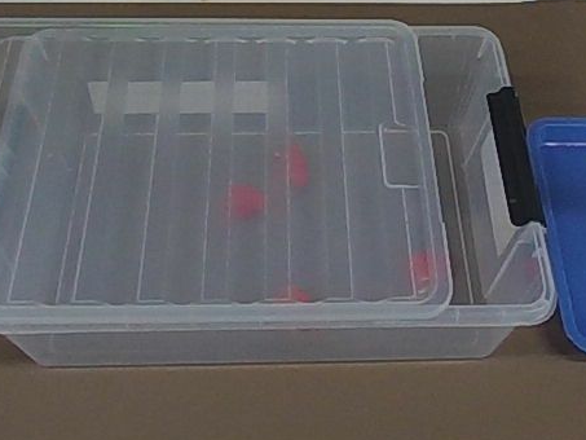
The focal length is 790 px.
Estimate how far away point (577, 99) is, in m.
1.137
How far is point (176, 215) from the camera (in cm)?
81.0
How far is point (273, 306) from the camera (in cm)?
74.9
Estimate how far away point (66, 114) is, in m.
0.884
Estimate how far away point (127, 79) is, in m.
0.920
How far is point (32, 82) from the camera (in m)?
0.913
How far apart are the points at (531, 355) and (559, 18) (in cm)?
55.8
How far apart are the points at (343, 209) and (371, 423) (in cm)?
24.6
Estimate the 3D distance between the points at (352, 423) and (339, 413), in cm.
1.8
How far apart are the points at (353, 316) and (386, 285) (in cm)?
4.7
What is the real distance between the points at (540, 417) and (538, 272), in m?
0.193
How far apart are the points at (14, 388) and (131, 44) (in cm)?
41.2
